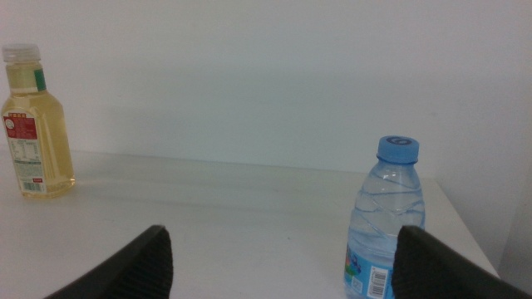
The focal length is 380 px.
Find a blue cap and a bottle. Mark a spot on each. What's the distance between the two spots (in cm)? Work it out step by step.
Blue cap: at (397, 152), depth ~ 30.3 cm
Bottle: at (388, 208), depth ~ 31.3 cm
Offset in the image plane ~ 4.7 cm
Depth offset = 31.3 - 30.3 = 1.0 cm
Total distance = sqrt(offset in the image plane**2 + depth offset**2) = sqrt(4.7**2 + 1.0**2) = 4.8 cm
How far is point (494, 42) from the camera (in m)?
0.554
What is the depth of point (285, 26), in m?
0.583
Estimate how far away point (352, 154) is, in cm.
64.8
